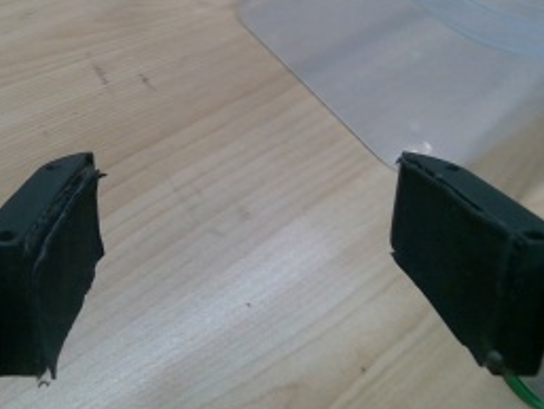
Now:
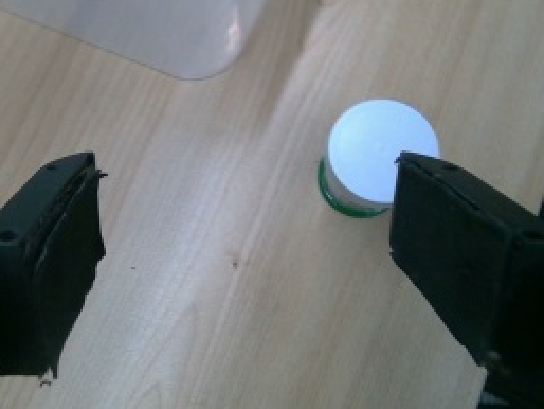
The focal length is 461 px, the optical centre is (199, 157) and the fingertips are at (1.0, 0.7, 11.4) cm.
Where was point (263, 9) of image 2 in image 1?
[486, 151]
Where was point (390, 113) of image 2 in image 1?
out of view
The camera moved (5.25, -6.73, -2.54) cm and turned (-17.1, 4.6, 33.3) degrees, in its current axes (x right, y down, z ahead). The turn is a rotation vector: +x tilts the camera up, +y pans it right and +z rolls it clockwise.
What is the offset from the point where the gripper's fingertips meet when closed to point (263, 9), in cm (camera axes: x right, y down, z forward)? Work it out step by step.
In image 1: (486, 151)
Lens distortion: small
With the camera's turn undone = (486, 151) rotated by (17.1, -4.6, -33.3) degrees = (372, -140)
Shift in y = -140 − 9 = -149 px
Pixels from centre = -140 − 157 = -297 px
Depth = (focal length × move down − pixels from centre × move ahead) ÷ shift = (461 × (-6.73) − (-297) × (-2.54)) ÷ (-149) = (-3102.53 − 754.38) ÷ (-149) = -3856.91 ÷ (-149) = 25.9 cm
Right of the camera = (x − centre x) × depth ÷ focal length = (263 − 199) × 25.9 ÷ 461 = 3.6 cm
Down from the camera = (y − centre y) × depth ÷ focal length = (9 − 157) × 25.9 ÷ 461 = -8.3 cm
Offset = (right, down, depth) − fingertips = (3.6, -8.3, 25.9) − (1.0, 0.7, 11.4) = (2.6, -9.0, 14.5) cm
If I closed now, would that point be between the fingertips? no
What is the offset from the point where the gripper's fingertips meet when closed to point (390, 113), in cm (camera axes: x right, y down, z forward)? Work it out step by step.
In image 1: out of view, so can't triangulate
Depth by eye ≈ 17.6 cm
Right of the camera = (x − centre x) × depth ÷ focal length = (390 − 199) × 17.6 ÷ 461 = 7.3 cm
Down from the camera = (y − centre y) × depth ÷ focal length = (113 − 157) × 17.6 ÷ 461 = -1.7 cm
Offset = (right, down, depth) − fingertips = (7.3, -1.7, 17.6) − (1.0, 0.7, 11.4) = (6.3, -2.4, 6.2) cm
If I closed now, would that point be between the fingertips? no
